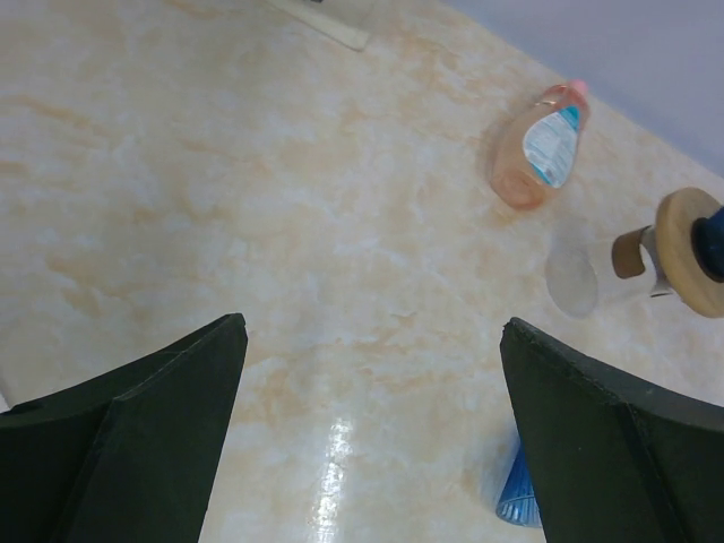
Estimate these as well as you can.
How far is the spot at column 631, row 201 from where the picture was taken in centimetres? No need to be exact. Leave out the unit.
60

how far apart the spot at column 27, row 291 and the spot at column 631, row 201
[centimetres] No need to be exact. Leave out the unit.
68

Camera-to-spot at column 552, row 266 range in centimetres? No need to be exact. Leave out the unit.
51

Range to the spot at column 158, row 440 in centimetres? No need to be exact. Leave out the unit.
9

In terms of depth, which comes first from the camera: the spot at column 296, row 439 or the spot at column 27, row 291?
spot at column 27, row 291

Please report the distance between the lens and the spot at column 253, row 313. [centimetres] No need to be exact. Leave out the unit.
35

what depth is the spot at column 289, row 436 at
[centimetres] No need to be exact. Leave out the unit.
34

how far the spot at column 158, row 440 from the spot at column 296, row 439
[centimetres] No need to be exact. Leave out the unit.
26

